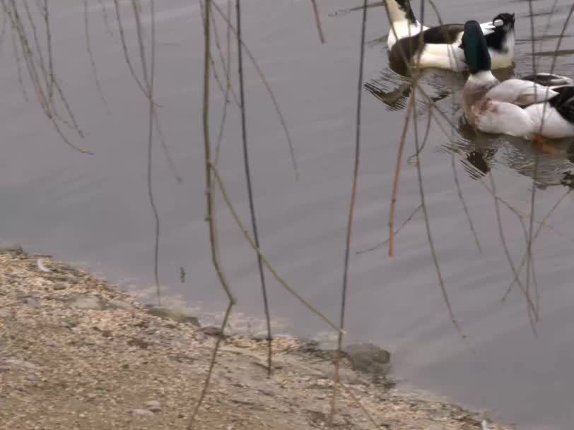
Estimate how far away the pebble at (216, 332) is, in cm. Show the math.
Edges: (201, 327), (230, 336)
True size ~ 16.5 cm
Size in the image = sqrt((230 - 201)**2 + (336 - 327)**2) = 30 px
Focal length ~ 2100 px
Distance from the camera = focal length * true size / size in the image = 2100 * 16.5 / 30 = 1155.0 cm
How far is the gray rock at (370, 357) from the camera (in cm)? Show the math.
Edges: (343, 354), (391, 362)
True size ~ 24.6 cm
Size in the image = sqrt((391 - 343)**2 + (362 - 354)**2) = 49 px
Distance from the camera = focal length * true size / size in the image = 2100 * 24.6 / 49 = 1054.3 cm
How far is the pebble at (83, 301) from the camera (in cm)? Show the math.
Edges: (66, 301), (105, 303)
True size ~ 21.9 cm
Size in the image = sqrt((105 - 66)**2 + (303 - 301)**2) = 39 px
Distance from the camera = focal length * true size / size in the image = 2100 * 21.9 / 39 = 1179.2 cm
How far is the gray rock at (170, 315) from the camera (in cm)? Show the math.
Edges: (146, 307), (199, 322)
True size ~ 30.9 cm
Size in the image = sqrt((199 - 146)**2 + (322 - 307)**2) = 55 px
Distance from the camera = focal length * true size / size in the image = 2100 * 30.9 / 55 = 1179.8 cm
